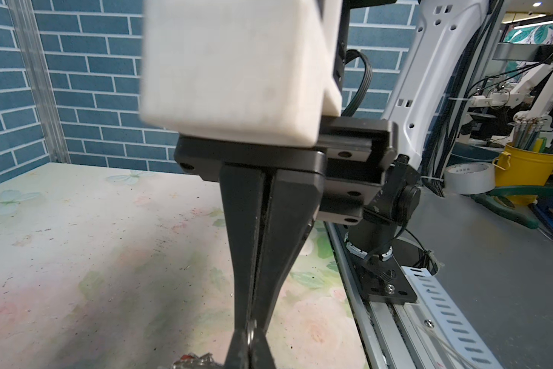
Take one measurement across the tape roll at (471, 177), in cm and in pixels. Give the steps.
Actual span ≈ 7.9 cm
Edge pixels: (468, 162), (470, 194)
Span in pixels = √((470 − 468)² + (194 − 162)²) = 32 px
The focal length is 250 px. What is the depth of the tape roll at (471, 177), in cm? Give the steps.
Depth = focal length × actual span ÷ span in pixels = 250 × 7.9 ÷ 32 = 61.7 cm
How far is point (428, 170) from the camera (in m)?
0.651
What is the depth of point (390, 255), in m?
0.384
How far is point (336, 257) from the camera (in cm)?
40.7
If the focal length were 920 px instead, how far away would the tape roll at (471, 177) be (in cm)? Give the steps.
Depth = focal length × actual span ÷ span in pixels = 920 × 7.9 ÷ 32 = 227.1 cm
